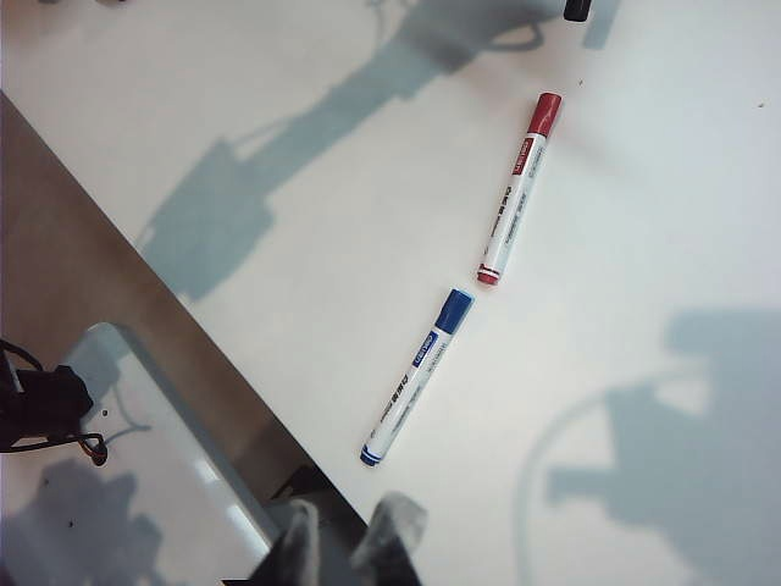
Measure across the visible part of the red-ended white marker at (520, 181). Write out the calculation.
Real size ≈ 14.4 cm
Opposite edges: (487, 282), (550, 93)
Apparent size = √((550 - 487)² + (282 - 93)²) = 199 px
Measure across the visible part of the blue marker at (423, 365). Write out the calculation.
Real size ≈ 14.5 cm
Opposite edges: (367, 464), (464, 293)
Apparent size = √((464 - 367)² + (464 - 293)²) = 197 px
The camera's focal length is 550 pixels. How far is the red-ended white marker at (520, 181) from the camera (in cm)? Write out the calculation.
Distance from the camera = focal length × real size / apparent size = 550 × 14.4 / 199 = 39.8 cm
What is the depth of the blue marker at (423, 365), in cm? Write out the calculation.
Distance from the camera = focal length × real size / apparent size = 550 × 14.5 / 197 = 40.5 cm
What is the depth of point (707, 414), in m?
0.350
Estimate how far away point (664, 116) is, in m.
0.387
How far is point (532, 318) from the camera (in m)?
0.396
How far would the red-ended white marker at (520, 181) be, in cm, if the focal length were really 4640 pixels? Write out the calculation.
Distance from the camera = focal length × real size / apparent size = 4640 × 14.4 / 199 = 335.8 cm
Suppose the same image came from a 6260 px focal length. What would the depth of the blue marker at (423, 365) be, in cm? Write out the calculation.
Distance from the camera = focal length × real size / apparent size = 6260 × 14.5 / 197 = 460.8 cm
